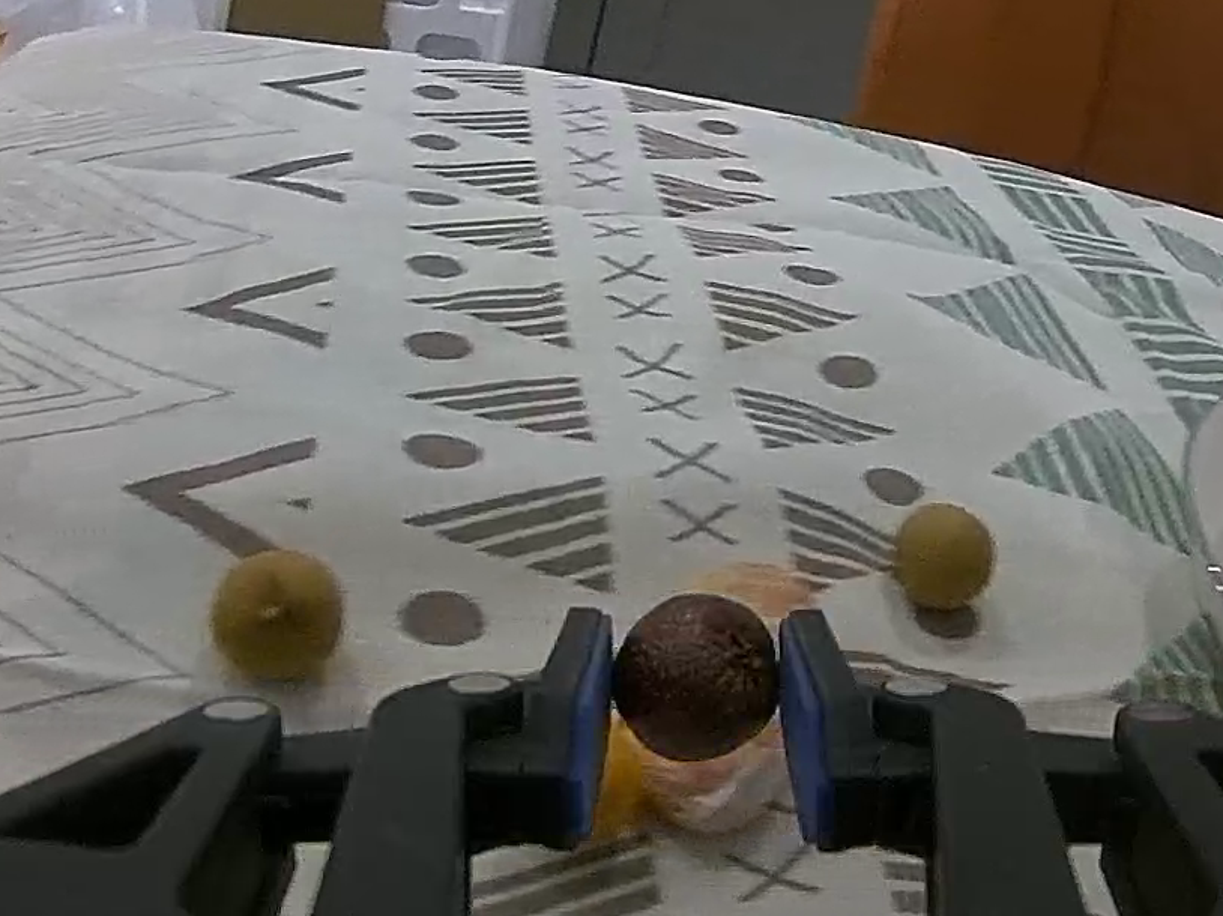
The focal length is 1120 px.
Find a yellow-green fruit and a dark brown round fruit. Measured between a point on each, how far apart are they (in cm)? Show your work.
Yellow-green fruit: at (275, 605), depth ~ 20.3 cm
Dark brown round fruit: at (693, 667), depth ~ 13.5 cm
Difference in the image plane ~ 8.2 cm
Depth difference = 20.3 - 13.5 = 6.8 cm
Distance = sqrt(difference in the image plane**2 + depth difference**2) = sqrt(8.2**2 + 6.8**2) = 10.7 cm
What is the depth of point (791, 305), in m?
0.364
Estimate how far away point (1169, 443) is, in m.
0.367
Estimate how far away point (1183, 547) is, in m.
0.324
